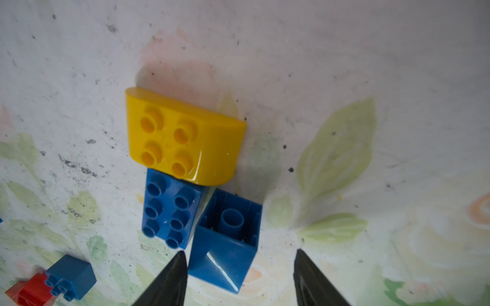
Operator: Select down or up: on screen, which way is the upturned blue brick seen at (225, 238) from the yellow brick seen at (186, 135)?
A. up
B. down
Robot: B
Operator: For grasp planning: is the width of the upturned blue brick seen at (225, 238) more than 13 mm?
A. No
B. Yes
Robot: B
